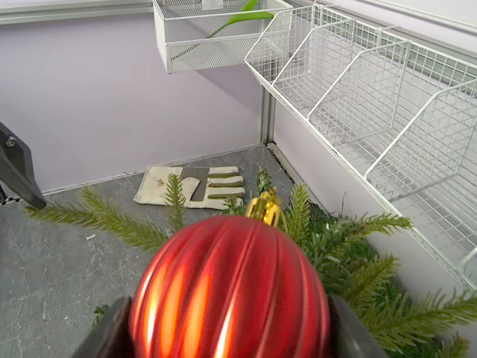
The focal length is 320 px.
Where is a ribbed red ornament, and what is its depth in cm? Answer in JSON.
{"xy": [229, 310], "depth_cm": 6.9}
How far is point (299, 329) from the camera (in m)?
0.07
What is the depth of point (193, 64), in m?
0.64
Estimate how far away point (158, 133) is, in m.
0.83
